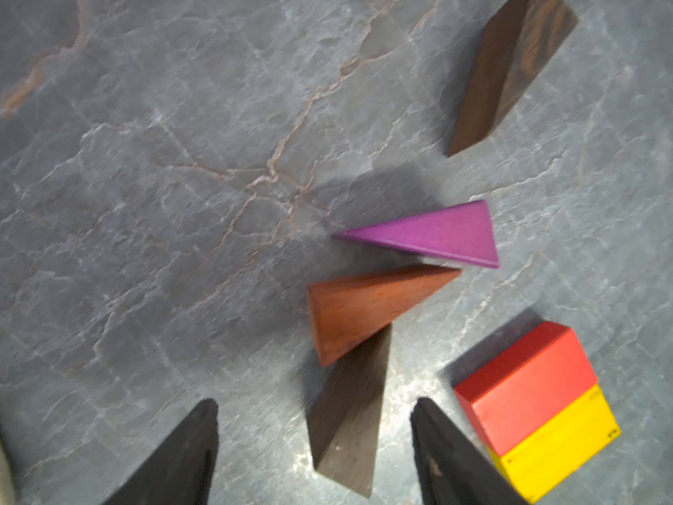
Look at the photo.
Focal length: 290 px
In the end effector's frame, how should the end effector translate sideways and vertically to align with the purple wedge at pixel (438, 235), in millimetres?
Go 49 millimetres right and 44 millimetres up.
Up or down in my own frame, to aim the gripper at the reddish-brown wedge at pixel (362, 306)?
Move the gripper up.
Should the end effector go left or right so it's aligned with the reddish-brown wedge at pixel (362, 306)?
Pretty sure it's right.
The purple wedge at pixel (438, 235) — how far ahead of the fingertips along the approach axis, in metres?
About 0.038 metres.
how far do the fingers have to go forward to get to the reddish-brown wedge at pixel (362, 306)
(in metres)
About 0.025 metres, forward only.
